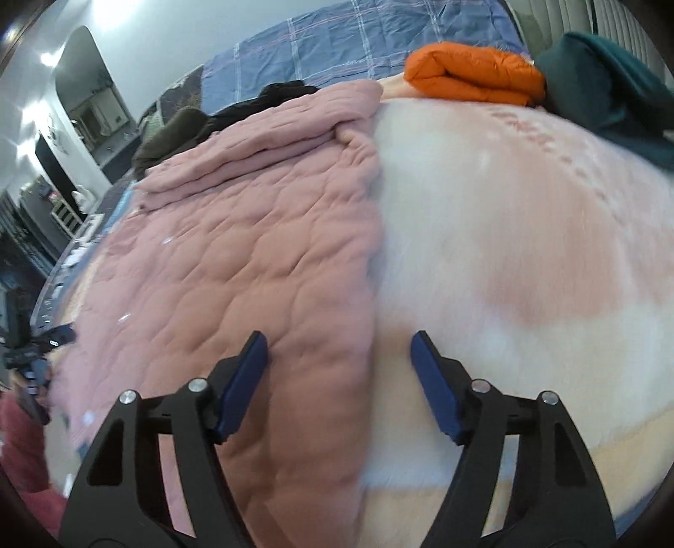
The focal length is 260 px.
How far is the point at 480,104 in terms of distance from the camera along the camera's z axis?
269 mm

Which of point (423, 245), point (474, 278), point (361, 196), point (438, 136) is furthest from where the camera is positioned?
point (438, 136)

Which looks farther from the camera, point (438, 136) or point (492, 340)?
point (438, 136)

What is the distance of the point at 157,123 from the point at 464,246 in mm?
1798

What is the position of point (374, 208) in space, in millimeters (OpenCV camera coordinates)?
(26, -40, 178)

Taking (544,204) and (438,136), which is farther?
(438,136)

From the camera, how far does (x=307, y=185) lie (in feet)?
0.674

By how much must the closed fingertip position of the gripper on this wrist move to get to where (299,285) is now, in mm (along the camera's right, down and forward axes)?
(-23, -26, 13)

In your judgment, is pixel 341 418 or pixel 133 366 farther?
pixel 133 366

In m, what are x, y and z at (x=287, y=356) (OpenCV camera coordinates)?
(-0.025, 0.044, 0.119)

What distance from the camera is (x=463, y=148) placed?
20.9 centimetres

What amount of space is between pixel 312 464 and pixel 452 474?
60mm

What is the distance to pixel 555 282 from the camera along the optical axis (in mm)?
105

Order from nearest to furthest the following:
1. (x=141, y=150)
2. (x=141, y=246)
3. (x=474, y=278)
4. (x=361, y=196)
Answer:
1. (x=474, y=278)
2. (x=361, y=196)
3. (x=141, y=246)
4. (x=141, y=150)

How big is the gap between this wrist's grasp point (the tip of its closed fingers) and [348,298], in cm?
2.0

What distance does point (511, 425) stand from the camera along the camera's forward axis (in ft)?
0.188

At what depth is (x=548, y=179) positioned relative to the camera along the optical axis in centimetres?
14.4

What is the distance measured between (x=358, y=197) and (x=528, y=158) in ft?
0.528

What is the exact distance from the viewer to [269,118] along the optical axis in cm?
28.4

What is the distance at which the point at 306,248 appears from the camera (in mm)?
158

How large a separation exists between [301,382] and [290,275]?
0.210 ft

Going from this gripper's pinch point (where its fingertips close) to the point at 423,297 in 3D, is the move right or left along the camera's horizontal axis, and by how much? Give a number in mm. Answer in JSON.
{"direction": "right", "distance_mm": 45}

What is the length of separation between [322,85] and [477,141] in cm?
88.8

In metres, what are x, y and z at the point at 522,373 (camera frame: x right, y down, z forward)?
(0.084, 0.049, 0.088)

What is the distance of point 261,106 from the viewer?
0.431 m

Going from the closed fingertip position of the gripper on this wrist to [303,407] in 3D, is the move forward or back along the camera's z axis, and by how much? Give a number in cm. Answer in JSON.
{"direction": "back", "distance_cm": 2.9}

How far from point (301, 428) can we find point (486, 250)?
0.138 meters
